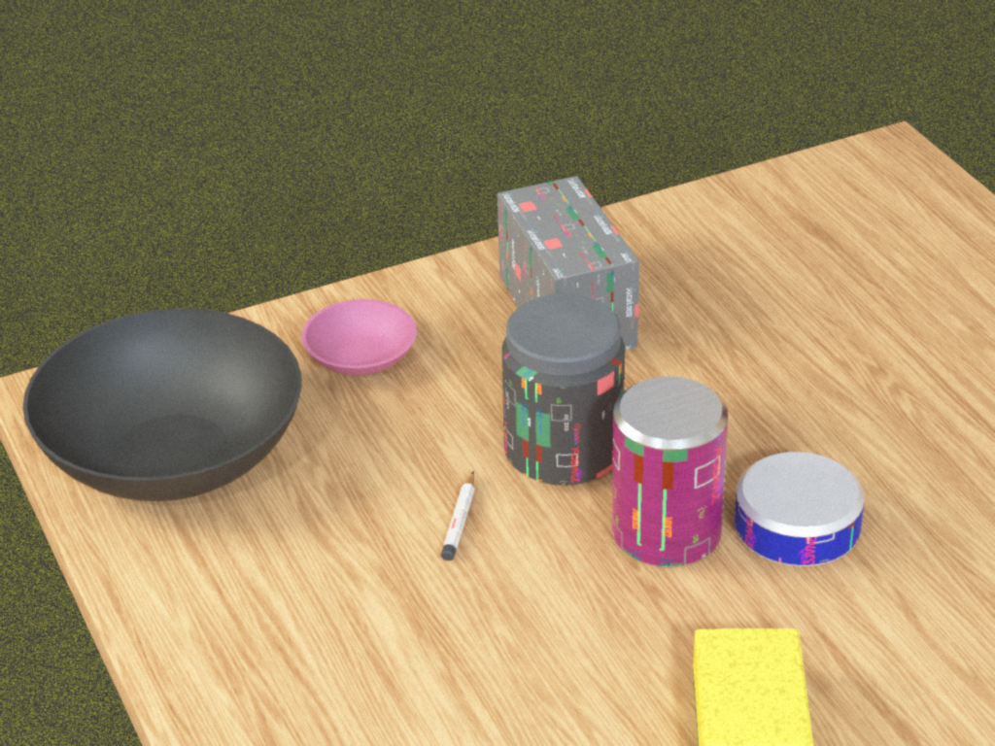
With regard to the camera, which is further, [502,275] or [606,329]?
[502,275]

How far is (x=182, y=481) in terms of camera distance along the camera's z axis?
1.454 metres

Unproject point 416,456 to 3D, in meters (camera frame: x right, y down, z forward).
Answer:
(-0.058, 0.059, 1.551)

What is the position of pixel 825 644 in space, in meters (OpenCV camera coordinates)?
(0.209, 0.173, 1.394)

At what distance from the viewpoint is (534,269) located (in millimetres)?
1623

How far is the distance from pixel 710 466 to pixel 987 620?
204 millimetres

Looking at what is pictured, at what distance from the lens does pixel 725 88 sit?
3.270m

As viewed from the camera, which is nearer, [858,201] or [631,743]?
[631,743]

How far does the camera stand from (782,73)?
3.302 metres

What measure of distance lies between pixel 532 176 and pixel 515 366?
1638mm

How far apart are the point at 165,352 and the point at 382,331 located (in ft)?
0.544

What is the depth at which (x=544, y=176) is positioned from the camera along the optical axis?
3090 millimetres

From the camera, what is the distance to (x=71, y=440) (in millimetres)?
1544

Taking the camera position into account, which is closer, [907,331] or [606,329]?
[606,329]

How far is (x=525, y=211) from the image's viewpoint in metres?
1.650

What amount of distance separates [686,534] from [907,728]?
0.635 feet

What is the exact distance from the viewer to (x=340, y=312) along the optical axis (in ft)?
5.442
